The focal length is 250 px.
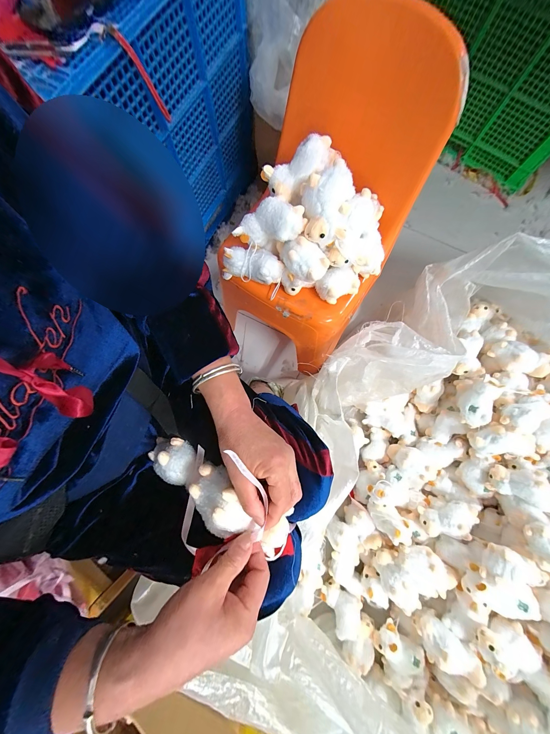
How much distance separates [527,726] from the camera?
493 millimetres

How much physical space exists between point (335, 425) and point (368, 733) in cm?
51.5

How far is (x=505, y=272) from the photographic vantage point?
0.606 metres

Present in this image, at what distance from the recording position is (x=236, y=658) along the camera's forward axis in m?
0.464

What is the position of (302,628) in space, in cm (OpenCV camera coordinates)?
(5.9, 56.0, 54.3)

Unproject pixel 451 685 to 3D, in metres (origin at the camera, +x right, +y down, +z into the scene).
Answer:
(0.401, 0.722, 0.575)

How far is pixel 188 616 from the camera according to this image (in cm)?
21.3

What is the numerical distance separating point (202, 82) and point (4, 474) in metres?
0.826

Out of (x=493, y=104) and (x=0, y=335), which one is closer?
(x=0, y=335)

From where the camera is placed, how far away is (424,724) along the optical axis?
1.768ft

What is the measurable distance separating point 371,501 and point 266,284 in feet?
2.005

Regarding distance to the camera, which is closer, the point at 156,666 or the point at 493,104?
the point at 156,666

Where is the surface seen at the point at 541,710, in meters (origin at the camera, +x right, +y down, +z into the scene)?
(0.527, 0.679, 0.502)

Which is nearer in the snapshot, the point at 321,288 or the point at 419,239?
the point at 321,288

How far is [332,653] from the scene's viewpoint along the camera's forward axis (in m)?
0.519

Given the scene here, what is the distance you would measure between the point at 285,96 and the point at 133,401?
0.738 meters

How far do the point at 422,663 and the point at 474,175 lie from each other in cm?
157.3

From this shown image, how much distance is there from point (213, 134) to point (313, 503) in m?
0.902

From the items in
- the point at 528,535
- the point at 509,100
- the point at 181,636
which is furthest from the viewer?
the point at 509,100

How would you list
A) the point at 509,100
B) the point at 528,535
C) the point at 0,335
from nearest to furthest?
1. the point at 0,335
2. the point at 528,535
3. the point at 509,100

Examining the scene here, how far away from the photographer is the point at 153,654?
0.197m

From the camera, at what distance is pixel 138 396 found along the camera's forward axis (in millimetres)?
344

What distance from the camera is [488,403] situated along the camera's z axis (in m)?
0.590
